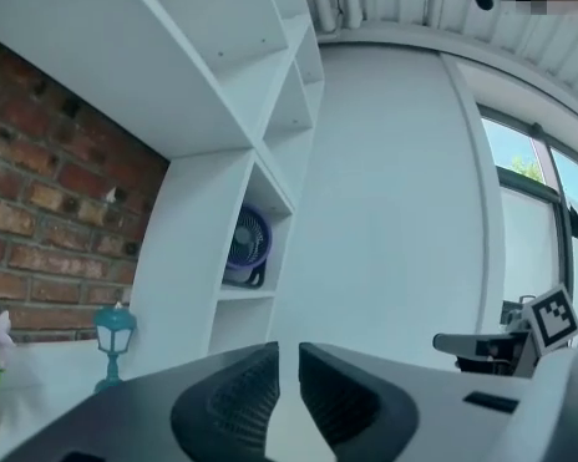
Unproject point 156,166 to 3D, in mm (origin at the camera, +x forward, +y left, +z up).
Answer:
(429, 349, 178)

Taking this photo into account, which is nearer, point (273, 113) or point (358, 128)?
point (273, 113)

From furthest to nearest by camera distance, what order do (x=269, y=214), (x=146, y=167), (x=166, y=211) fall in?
(x=269, y=214) > (x=146, y=167) > (x=166, y=211)

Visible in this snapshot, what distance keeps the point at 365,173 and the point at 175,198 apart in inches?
27.42

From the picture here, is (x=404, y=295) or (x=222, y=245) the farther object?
(x=404, y=295)

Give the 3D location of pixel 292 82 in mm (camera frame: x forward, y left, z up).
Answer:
(469, -9, 426)

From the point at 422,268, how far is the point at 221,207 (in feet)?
2.214

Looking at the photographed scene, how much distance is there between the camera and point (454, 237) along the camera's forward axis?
1.879 ft

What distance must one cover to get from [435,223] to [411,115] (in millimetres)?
571

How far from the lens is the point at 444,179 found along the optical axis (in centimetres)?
64.3

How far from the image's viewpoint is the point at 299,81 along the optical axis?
18.18 inches

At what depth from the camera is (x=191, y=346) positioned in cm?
24.9

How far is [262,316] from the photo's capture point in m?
0.488

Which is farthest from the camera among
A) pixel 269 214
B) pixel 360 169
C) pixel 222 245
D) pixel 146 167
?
pixel 360 169

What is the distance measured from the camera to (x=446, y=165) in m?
0.655

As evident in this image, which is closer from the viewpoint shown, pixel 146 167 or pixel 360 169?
pixel 146 167

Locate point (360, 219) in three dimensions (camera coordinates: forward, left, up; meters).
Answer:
(0.695, -0.273, 0.045)

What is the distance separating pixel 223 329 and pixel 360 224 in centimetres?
60.2

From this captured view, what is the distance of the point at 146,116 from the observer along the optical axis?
251 millimetres

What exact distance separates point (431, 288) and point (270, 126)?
2.701 ft

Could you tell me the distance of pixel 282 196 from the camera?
0.460 metres

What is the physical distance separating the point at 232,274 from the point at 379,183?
64.7 cm

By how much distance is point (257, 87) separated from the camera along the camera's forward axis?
343 millimetres
